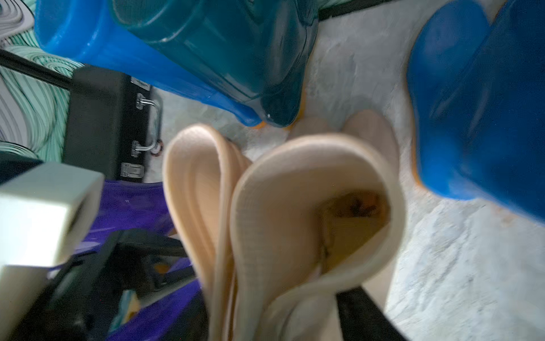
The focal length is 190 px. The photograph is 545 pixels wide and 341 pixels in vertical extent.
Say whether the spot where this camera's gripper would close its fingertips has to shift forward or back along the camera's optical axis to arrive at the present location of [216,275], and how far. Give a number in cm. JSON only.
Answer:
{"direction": "back", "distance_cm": 2.1}

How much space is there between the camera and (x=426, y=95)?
25.7 cm

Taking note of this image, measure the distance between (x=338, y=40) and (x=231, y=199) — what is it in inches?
14.33

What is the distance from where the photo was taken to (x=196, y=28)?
0.117m

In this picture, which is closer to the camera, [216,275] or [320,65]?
[216,275]

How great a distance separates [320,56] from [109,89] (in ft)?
1.473

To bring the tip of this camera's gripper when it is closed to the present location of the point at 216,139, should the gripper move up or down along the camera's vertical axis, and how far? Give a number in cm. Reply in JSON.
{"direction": "up", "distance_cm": 6.1}

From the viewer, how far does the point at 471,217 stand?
0.817 feet

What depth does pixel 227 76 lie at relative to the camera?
0.171 m

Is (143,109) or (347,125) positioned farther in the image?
(143,109)

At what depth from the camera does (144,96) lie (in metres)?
0.455

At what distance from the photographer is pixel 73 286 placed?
10.9cm

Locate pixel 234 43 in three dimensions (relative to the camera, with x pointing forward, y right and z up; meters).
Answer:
(0.148, -0.033, 0.091)

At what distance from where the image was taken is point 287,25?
212 millimetres

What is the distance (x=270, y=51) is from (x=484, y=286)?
14.49 inches

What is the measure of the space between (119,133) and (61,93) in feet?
1.356

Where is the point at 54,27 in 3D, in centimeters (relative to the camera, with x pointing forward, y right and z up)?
(11.2, -13.1, 7.8)

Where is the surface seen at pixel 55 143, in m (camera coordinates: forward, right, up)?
(0.588, -0.683, 0.074)

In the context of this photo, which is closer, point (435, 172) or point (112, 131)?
point (435, 172)

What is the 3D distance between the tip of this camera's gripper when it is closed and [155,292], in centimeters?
13.2

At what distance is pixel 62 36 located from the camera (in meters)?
0.114

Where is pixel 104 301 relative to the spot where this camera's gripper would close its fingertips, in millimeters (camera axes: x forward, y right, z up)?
(31, -115, -31)

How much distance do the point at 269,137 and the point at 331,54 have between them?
173 millimetres

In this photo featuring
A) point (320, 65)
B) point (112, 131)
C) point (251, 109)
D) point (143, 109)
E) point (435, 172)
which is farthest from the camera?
point (143, 109)

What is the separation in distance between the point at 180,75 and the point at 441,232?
0.361 m

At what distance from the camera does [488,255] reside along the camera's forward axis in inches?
9.45

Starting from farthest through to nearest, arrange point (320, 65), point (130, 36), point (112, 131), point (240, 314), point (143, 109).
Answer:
1. point (143, 109)
2. point (112, 131)
3. point (320, 65)
4. point (130, 36)
5. point (240, 314)
